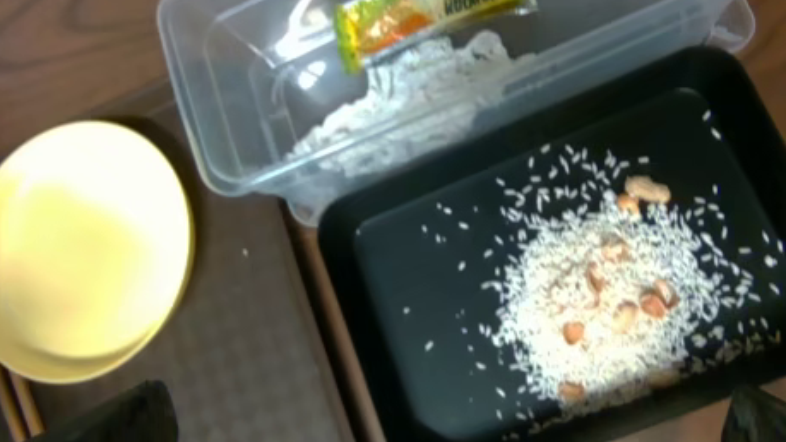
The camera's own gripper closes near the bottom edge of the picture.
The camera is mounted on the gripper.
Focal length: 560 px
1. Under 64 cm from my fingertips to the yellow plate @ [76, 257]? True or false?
true
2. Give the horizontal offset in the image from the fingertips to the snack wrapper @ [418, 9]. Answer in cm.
1.8 cm to the left
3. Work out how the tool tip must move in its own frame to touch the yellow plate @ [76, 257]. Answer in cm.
27.5 cm to the left / 11.9 cm down / 29.1 cm forward
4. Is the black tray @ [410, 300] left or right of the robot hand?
left
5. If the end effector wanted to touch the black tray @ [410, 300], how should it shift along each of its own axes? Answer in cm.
2.3 cm to the left / 12.4 cm down / 24.2 cm forward
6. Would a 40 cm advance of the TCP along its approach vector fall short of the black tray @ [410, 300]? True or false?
false
